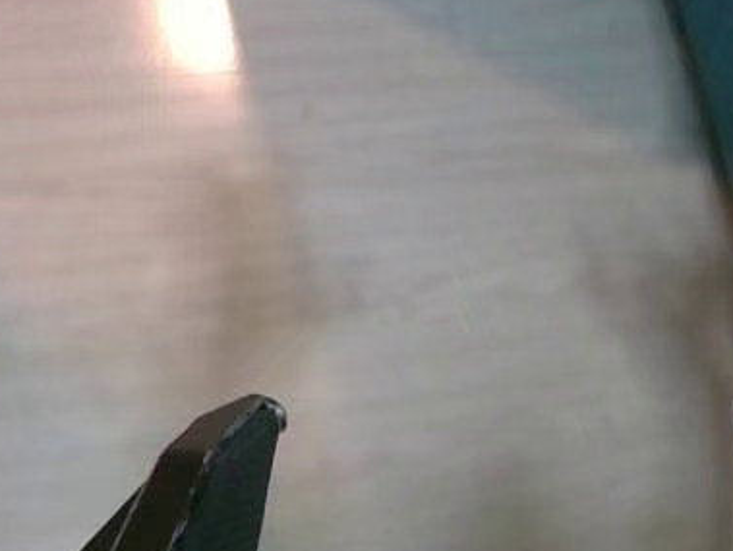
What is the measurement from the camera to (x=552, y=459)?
0.716m

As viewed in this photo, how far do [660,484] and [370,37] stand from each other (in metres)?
0.547

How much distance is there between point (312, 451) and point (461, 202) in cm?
28.7

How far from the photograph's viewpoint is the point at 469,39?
0.861m

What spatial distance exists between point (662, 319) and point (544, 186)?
0.594ft

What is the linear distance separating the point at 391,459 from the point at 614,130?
421 millimetres

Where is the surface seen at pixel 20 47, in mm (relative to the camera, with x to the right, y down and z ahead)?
(-347, -230, 846)

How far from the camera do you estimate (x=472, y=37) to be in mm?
861

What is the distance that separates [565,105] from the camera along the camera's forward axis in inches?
32.93

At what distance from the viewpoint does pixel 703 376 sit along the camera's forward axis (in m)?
0.743

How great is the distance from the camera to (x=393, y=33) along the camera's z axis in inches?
33.87

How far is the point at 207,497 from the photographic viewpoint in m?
0.084

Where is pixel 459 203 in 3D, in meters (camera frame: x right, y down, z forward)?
(0.094, -0.072, 0.794)

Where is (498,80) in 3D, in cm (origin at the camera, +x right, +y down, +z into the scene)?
(14.2, -21.0, 84.3)

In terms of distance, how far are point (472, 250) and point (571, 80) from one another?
233 millimetres

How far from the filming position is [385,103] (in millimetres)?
831

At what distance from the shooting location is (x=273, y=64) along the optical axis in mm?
844

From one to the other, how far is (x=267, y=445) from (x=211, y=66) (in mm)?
786
